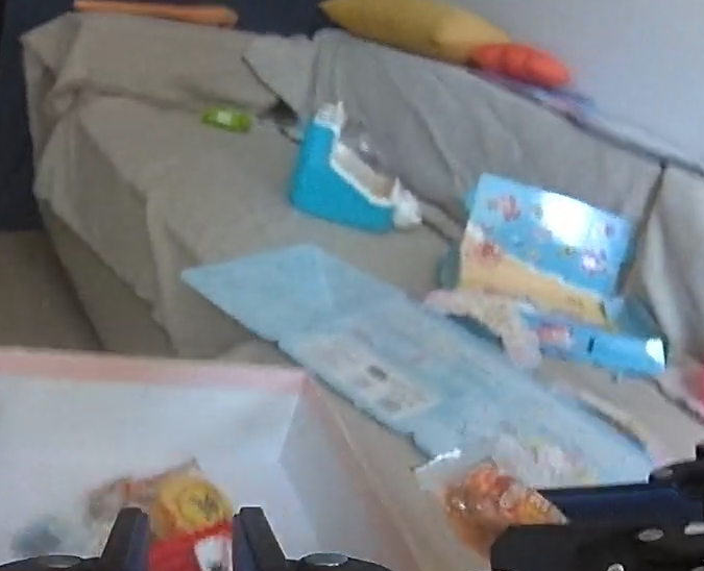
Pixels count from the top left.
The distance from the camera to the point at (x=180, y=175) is 129.9 cm.
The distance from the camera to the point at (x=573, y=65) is 161.5 cm.
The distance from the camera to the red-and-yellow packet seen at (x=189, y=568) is 33.3 cm.
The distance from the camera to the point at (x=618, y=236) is 121.1 cm.
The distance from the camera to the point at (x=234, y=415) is 44.6 cm.
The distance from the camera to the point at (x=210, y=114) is 173.1 cm.
